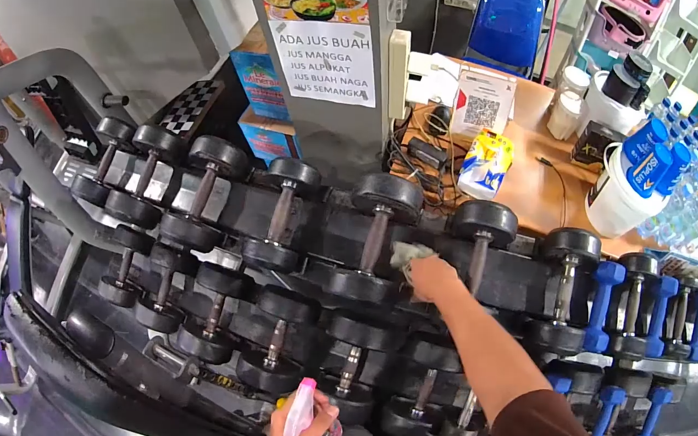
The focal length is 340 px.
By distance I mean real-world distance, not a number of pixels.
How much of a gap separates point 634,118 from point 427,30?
1630mm

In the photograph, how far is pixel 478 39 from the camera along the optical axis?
1.600 metres

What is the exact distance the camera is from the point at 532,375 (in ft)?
1.089

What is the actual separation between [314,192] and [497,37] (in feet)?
4.873

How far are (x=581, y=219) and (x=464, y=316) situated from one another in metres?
0.570

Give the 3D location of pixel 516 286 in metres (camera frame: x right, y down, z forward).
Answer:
(0.356, 0.147, 0.649)

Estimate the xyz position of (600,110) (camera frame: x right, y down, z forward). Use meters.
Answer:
(0.743, -0.304, 0.755)

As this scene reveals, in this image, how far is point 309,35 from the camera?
603mm

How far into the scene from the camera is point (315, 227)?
789mm

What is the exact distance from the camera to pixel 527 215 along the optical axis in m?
0.790

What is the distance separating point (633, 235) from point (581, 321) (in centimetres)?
38.2

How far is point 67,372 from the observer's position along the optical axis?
0.703 ft

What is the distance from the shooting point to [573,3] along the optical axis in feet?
8.548

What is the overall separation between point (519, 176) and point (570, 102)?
336 mm

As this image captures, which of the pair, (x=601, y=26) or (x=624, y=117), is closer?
(x=624, y=117)

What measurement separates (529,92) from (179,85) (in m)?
1.330

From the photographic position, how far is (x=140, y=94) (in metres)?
1.340

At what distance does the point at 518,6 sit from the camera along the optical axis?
4.520 feet

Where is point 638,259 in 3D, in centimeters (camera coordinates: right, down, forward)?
(65.7, 10.1, 55.6)
